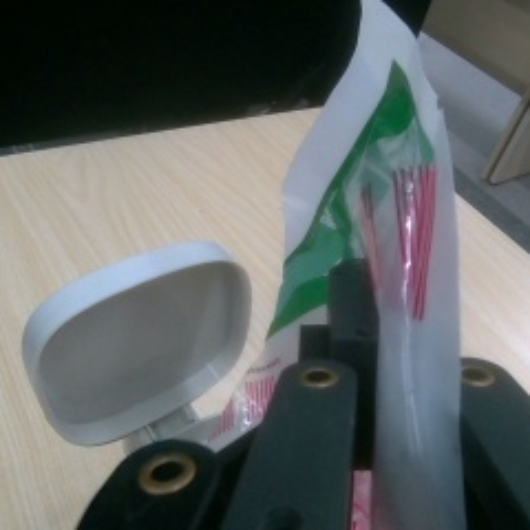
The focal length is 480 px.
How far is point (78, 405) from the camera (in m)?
0.158
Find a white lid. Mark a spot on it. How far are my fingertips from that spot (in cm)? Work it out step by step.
Where the fingertips would meet: at (359, 293), depth ≈ 11.2 cm
White lid: at (135, 336), depth ≈ 15.6 cm
Forward = object depth − fingertip depth = 15.6 − 11.2 = 4.4 cm
Right of the fingertips ≈ -6.9 cm
Down from the fingertips ≈ 1.7 cm
Distance = √(forward² + right² + down²) = √(4.4² + (-6.9)² + 1.7²) = 8.4 cm
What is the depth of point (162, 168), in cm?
45.4
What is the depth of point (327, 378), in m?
0.074
